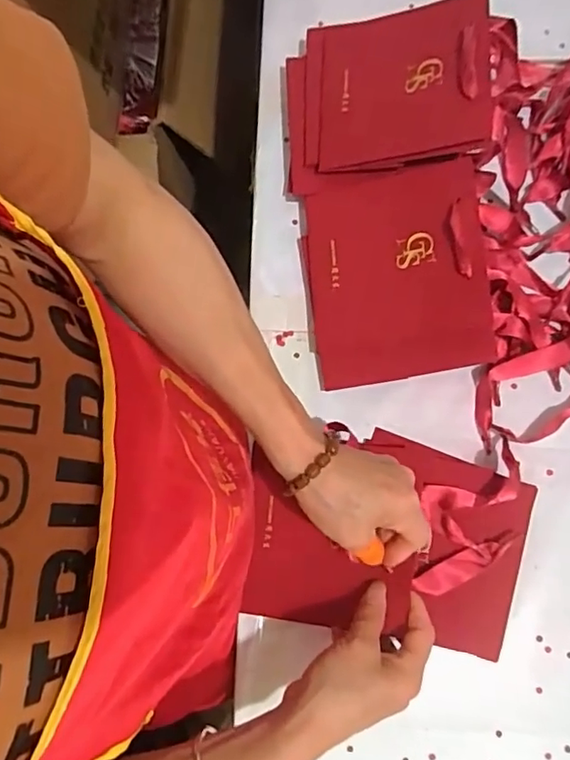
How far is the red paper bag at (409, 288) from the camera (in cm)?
44.6
